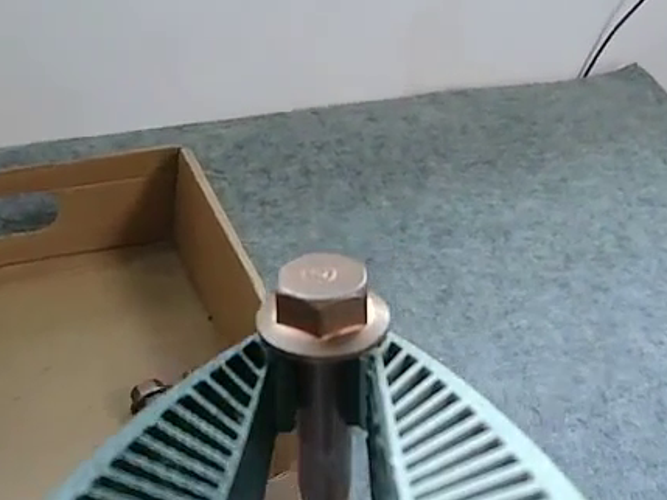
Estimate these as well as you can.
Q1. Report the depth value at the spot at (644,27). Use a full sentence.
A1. The camera is separated from the spot at (644,27) by 70.3 cm.

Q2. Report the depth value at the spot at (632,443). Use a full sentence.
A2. The camera is separated from the spot at (632,443) by 39.0 cm.

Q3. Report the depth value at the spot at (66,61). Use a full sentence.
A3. The camera is separated from the spot at (66,61) by 44.0 cm.

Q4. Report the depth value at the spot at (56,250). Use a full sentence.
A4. The camera is separated from the spot at (56,250) by 39.6 cm.

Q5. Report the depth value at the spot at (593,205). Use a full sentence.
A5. The camera is separated from the spot at (593,205) by 54.9 cm.

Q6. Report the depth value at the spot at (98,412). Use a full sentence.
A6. The camera is separated from the spot at (98,412) by 33.2 cm.

